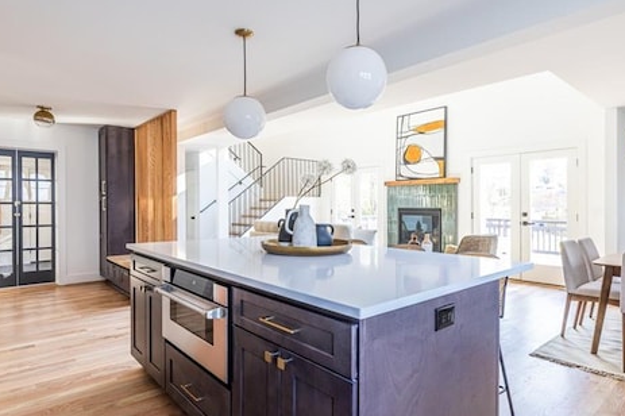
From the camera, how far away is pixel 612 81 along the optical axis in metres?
3.77

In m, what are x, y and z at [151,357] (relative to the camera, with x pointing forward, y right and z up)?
(2.47, -0.99, -0.92)

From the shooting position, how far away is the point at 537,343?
3.36m

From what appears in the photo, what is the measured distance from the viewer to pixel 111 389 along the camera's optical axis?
8.29 ft

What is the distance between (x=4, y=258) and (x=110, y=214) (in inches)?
60.5

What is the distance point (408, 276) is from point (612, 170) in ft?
15.3

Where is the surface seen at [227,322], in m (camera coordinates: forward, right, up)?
(1.65, -0.35, -0.47)

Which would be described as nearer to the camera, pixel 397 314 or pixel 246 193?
pixel 397 314

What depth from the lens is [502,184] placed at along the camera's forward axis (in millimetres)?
6295

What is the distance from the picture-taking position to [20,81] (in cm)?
372

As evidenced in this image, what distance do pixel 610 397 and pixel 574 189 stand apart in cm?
383

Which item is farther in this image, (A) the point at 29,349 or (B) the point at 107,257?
(B) the point at 107,257

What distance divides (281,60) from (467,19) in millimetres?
1418

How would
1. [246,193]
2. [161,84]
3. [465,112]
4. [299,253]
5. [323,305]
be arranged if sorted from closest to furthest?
1. [323,305]
2. [299,253]
3. [161,84]
4. [465,112]
5. [246,193]

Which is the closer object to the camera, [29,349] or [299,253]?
[299,253]

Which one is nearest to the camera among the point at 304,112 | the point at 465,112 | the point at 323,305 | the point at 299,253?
the point at 323,305

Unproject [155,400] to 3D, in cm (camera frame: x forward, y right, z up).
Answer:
(240, -94, -115)

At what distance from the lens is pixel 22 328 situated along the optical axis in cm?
377

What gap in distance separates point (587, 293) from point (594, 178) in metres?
2.69

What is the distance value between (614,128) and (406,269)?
4567mm

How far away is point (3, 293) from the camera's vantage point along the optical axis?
5.25 m

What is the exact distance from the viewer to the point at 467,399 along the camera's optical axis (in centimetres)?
151

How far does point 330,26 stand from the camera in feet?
8.65
